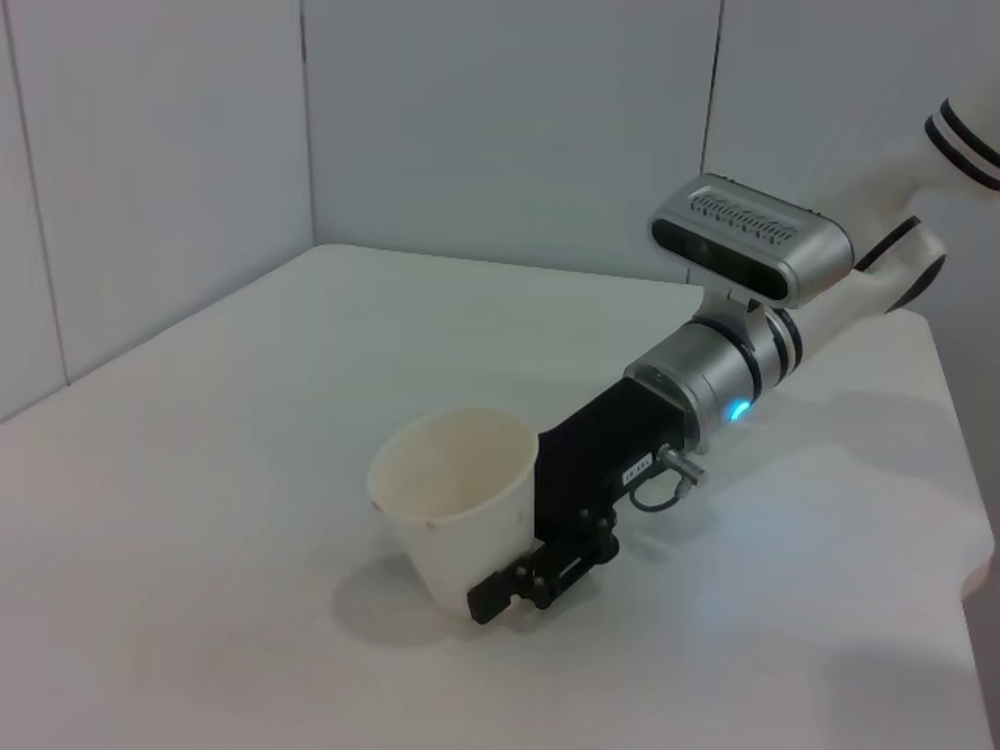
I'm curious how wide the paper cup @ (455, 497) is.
6.9 centimetres
